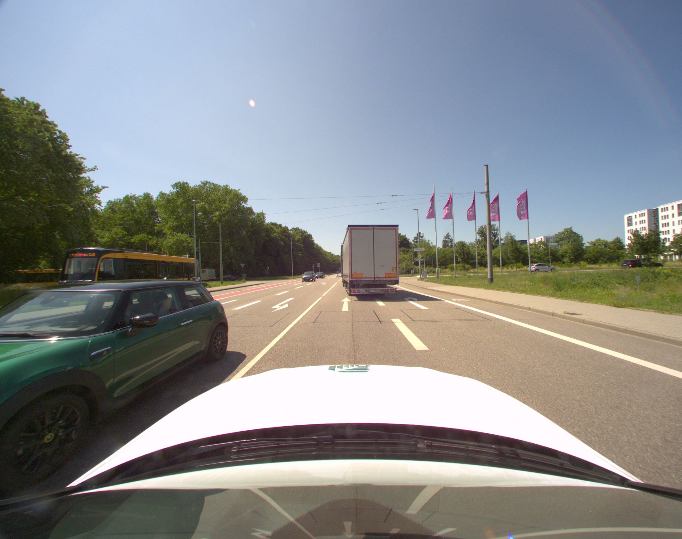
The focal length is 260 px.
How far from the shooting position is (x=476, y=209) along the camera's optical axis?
118 ft

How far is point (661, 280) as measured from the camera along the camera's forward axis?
29.1 m

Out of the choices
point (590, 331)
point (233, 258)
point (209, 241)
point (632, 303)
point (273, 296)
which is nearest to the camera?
point (590, 331)

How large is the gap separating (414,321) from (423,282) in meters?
20.9

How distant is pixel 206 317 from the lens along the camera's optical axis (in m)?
4.04

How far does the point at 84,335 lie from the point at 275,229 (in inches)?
3085

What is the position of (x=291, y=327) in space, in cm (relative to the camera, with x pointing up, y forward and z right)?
(-157, 691, -147)

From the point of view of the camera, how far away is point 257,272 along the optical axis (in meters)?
63.1

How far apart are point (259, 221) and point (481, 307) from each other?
59340 mm

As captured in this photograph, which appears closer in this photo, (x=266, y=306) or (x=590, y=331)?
(x=590, y=331)

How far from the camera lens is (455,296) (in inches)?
545

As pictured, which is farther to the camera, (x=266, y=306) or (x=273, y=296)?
(x=273, y=296)

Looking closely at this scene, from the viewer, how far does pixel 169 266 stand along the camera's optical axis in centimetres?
2316

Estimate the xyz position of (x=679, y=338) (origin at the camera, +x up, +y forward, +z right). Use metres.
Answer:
(-1.32, 4.83, 6.32)

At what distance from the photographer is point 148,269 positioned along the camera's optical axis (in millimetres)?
21380

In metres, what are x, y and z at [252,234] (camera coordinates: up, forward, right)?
(8.05, 62.67, -22.85)

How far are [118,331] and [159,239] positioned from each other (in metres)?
67.5

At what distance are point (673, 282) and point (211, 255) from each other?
232 ft

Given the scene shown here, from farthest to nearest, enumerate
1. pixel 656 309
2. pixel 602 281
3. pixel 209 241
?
1. pixel 209 241
2. pixel 602 281
3. pixel 656 309

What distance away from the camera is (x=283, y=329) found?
22.3ft

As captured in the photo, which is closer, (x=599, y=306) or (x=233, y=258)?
(x=599, y=306)

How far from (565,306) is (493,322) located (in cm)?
362

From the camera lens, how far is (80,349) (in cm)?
222
